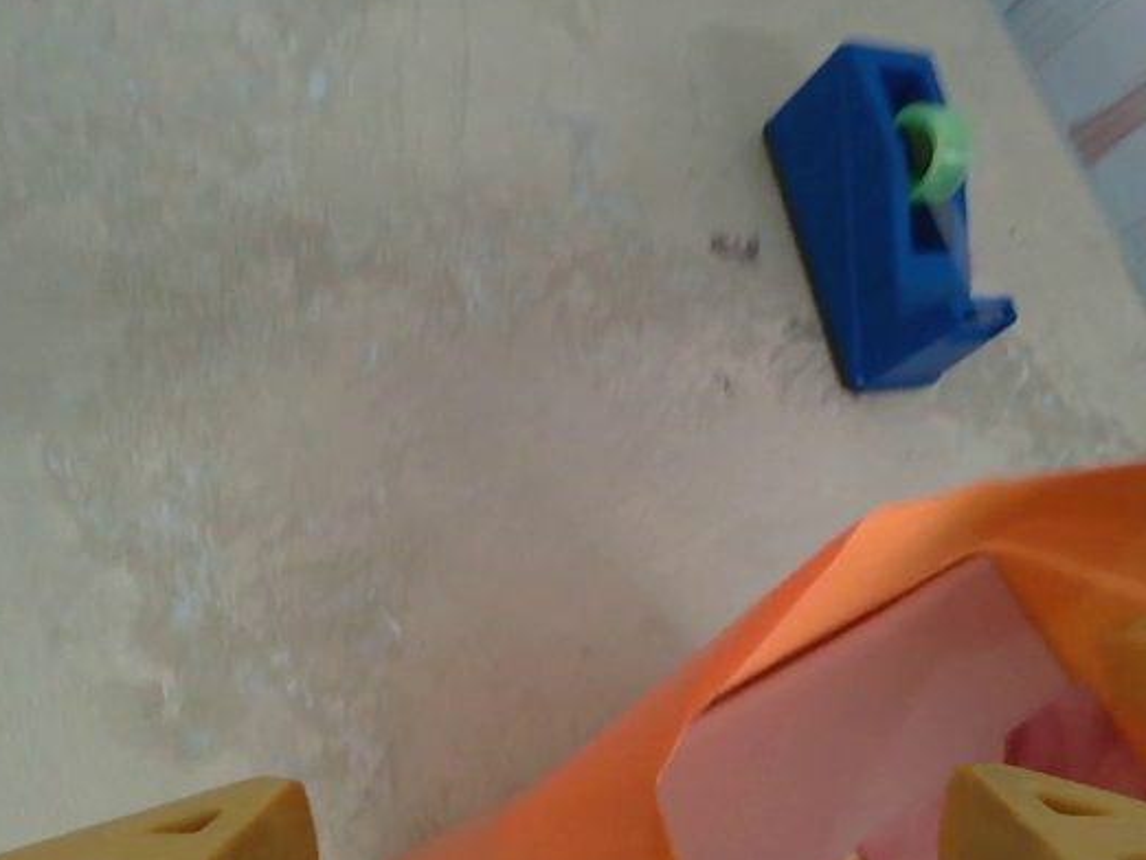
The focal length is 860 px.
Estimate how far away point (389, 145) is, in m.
0.343
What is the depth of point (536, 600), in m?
0.318
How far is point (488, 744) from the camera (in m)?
0.296
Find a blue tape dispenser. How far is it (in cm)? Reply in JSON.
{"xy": [885, 218], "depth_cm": 38.4}
